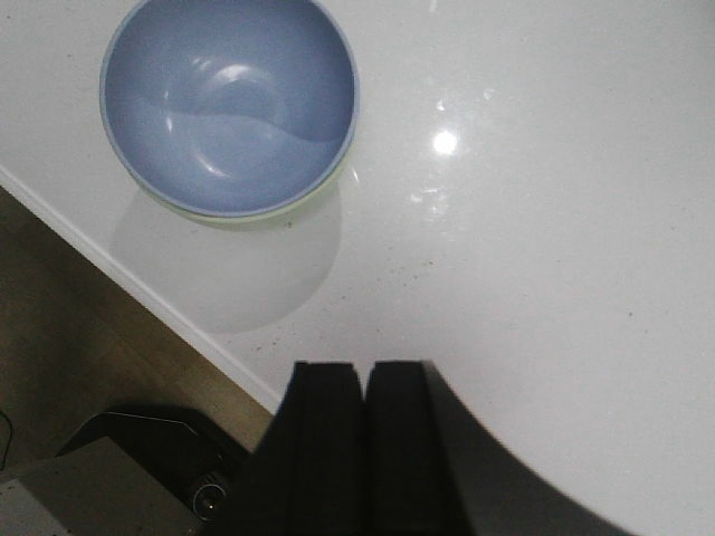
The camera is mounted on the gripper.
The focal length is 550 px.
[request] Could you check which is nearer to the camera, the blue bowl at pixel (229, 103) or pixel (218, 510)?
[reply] pixel (218, 510)
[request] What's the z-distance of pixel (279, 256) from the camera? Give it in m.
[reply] 0.340 m
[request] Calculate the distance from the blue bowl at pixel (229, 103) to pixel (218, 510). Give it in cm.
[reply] 31.0 cm
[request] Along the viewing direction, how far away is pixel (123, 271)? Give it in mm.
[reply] 338 mm
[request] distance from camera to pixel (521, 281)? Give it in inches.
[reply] 13.1 in
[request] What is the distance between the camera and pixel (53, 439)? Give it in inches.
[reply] 39.6 in
